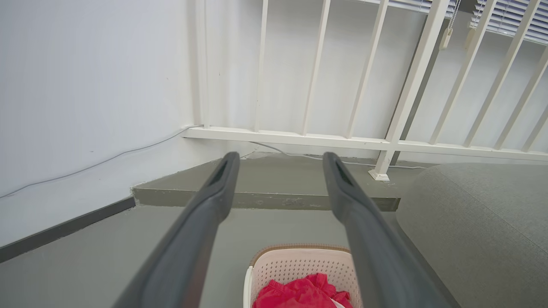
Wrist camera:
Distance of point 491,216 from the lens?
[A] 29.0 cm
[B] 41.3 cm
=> [B] 41.3 cm
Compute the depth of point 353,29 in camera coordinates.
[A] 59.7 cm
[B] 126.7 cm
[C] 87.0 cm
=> [C] 87.0 cm
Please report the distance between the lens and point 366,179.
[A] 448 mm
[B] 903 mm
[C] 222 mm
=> [B] 903 mm
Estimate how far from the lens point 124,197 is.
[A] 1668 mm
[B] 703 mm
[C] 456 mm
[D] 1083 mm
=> [B] 703 mm
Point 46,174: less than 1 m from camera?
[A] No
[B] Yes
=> [B] Yes
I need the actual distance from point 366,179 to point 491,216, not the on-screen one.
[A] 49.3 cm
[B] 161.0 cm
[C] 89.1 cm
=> [A] 49.3 cm
